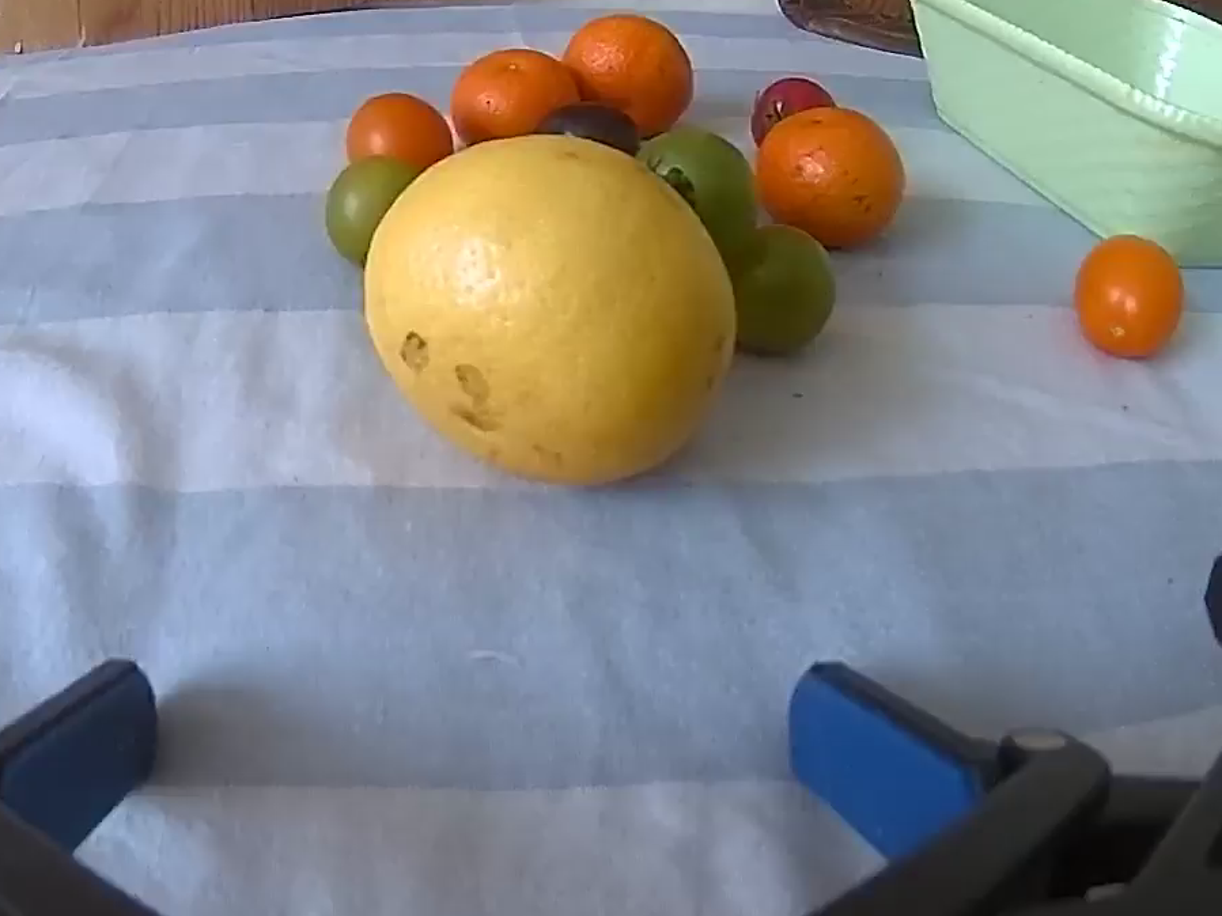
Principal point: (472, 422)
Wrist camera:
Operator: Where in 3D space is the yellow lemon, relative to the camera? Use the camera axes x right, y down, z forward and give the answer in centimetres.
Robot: (0.9, -2.1, 15.2)
